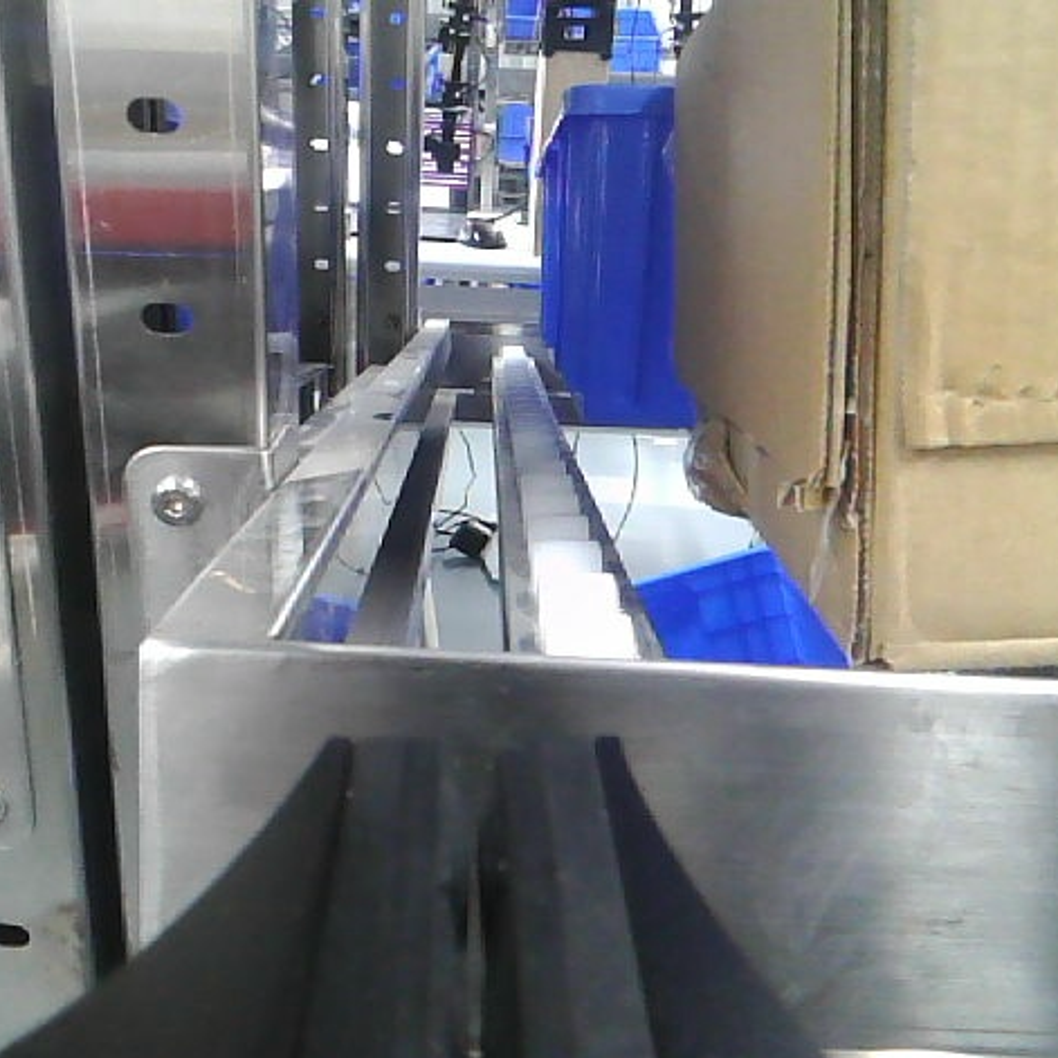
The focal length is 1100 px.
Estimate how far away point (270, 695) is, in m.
0.163
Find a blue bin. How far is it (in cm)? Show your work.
Pixel: (607, 178)
Opposite edges: (599, 87), (622, 423)
Span in pixels = sqrt((622 - 599)^2 + (423 - 87)^2) = 337 px
Physical span ≈ 19.0 cm
Depth = focal length * physical span / span in pixels = 1100 * 19.0 / 337 = 62.0 cm
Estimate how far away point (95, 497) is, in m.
0.294
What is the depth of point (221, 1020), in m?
0.065
